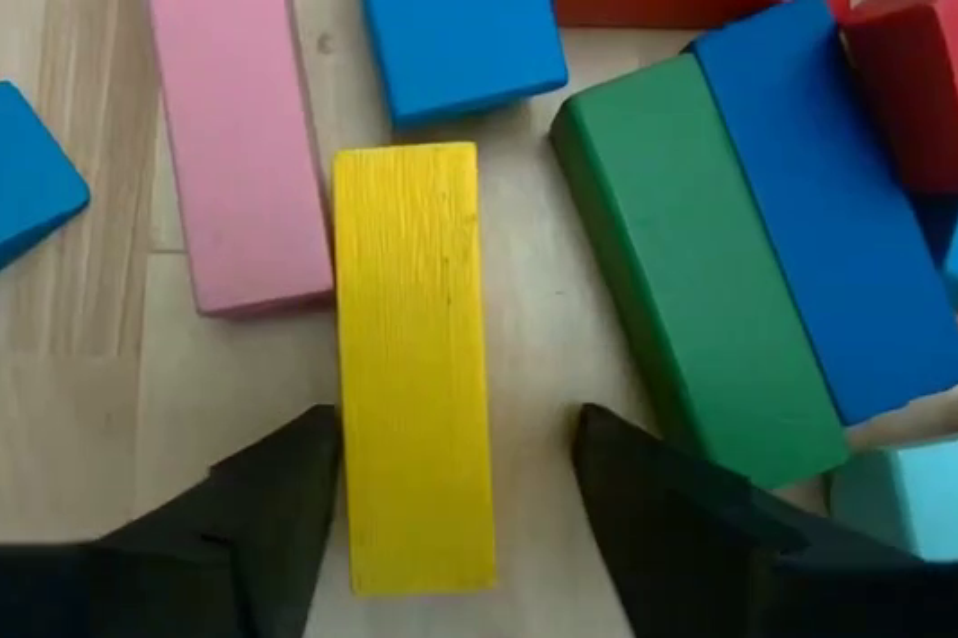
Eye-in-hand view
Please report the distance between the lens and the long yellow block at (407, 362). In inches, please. Around 3.9 in.
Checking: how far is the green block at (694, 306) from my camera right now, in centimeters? Somewhere near 10.0 cm.
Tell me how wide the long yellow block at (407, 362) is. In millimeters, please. The long yellow block at (407, 362): about 25 mm.
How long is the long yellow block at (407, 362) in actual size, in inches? 2.9 in or so.
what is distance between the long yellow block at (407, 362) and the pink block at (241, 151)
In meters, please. I get 0.047 m.
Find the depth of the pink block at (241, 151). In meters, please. That's 0.103 m.
